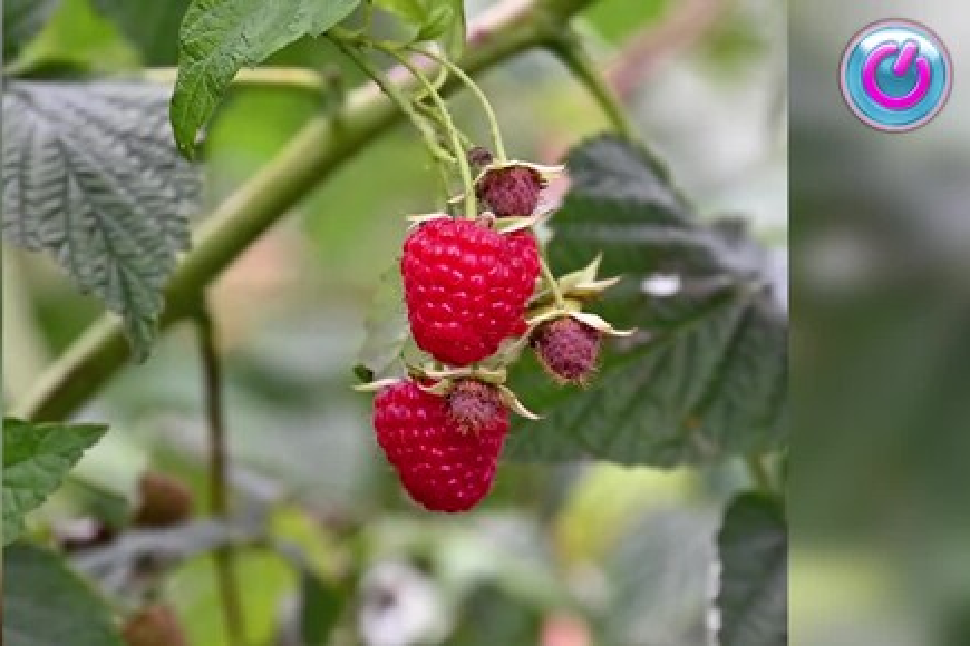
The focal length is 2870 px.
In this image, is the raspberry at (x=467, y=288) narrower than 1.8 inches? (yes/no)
yes
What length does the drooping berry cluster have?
2.1 inches
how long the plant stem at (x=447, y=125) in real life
1.2 inches
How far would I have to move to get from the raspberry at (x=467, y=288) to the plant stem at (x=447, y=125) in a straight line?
1.1 inches
